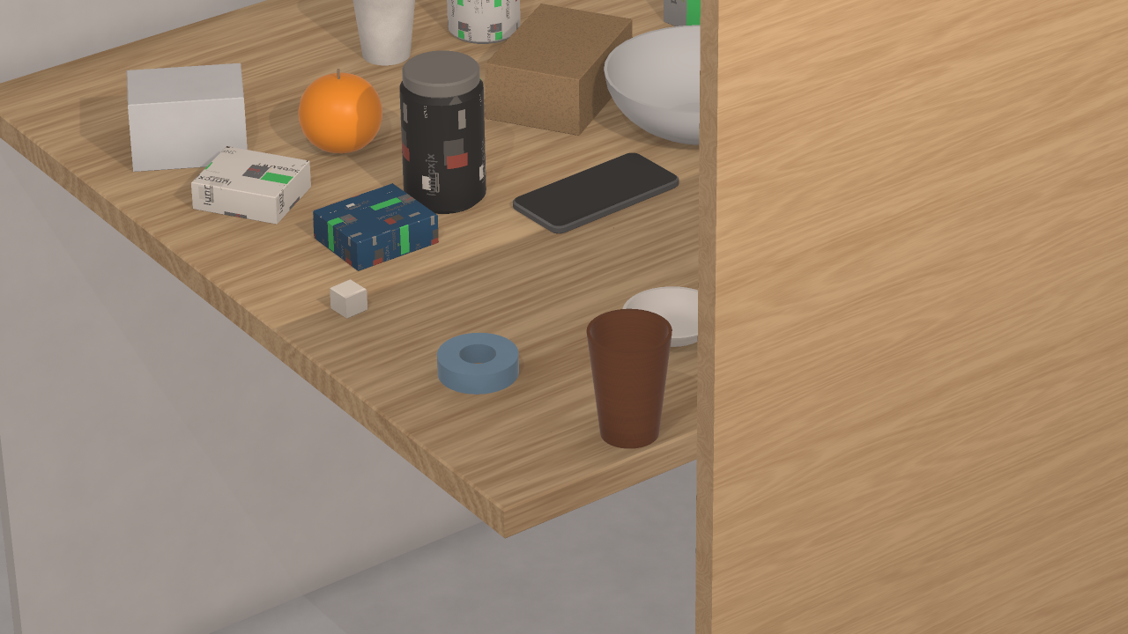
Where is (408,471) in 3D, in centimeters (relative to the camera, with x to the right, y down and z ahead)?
(-17.9, 17.8, 414.3)

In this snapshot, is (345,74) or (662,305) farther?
(345,74)

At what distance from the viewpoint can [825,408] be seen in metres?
2.660

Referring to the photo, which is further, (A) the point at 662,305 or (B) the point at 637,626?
(B) the point at 637,626

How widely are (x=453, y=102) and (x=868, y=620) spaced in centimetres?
73.1

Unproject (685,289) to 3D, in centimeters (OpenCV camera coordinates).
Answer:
(10.7, -2.5, 317.7)

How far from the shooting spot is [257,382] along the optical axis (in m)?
3.949

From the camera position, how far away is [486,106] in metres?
3.496

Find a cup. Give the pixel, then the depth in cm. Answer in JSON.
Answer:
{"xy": [629, 374], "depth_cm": 295.0}

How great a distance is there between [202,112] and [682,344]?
0.567 m

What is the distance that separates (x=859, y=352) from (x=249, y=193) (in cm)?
85.0

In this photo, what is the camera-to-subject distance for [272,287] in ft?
10.601

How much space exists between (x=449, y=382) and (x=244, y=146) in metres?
0.455

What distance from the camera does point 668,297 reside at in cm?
317.9

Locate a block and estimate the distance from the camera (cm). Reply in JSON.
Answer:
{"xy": [348, 298], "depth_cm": 317.2}

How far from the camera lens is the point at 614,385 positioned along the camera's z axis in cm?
296.0

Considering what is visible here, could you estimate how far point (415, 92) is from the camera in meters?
3.283

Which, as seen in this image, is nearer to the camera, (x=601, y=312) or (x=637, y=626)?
(x=601, y=312)

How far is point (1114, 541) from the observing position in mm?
2942
